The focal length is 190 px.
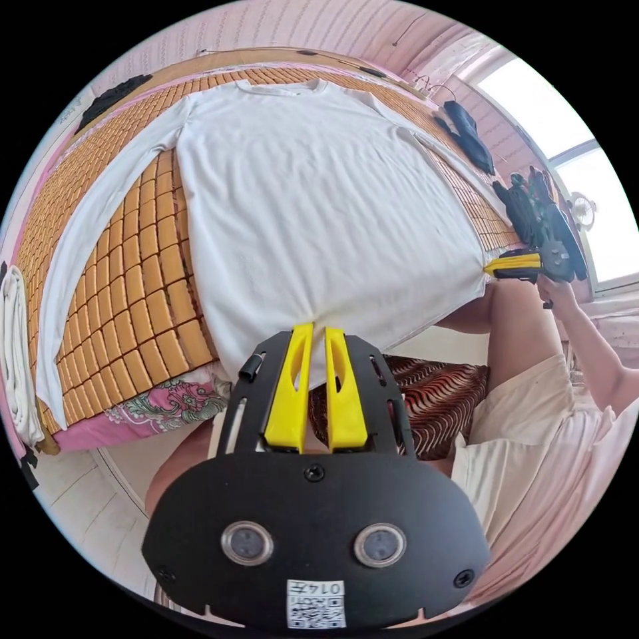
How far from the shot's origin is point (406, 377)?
17.20 inches

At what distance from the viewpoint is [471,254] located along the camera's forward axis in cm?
28.2

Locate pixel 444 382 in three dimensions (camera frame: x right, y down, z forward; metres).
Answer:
(0.260, 0.122, 0.341)

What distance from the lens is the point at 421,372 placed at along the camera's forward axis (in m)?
0.434

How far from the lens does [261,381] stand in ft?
0.261

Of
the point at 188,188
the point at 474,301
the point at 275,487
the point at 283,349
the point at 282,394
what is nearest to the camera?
the point at 275,487

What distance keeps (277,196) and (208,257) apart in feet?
0.344

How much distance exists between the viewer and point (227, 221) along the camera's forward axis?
16.5cm

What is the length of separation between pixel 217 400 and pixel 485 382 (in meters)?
0.464

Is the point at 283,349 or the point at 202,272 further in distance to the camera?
the point at 202,272

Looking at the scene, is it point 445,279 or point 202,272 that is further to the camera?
point 445,279

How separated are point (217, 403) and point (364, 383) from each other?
0.173m

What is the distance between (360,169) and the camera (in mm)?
220

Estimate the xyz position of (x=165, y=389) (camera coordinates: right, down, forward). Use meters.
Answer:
(-0.158, 0.064, 0.143)

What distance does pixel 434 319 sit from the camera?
26.8 centimetres

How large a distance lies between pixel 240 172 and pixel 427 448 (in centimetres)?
45.9

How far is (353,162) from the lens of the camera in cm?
21.8

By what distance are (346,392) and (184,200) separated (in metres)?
0.254

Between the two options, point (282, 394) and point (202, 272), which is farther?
point (202, 272)

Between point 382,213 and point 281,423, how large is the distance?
0.261 m

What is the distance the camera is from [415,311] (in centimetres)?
24.0

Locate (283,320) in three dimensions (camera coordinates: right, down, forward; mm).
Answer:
(-37, -4, 173)

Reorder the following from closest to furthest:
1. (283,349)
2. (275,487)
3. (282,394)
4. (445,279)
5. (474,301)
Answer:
(275,487) → (282,394) → (283,349) → (445,279) → (474,301)
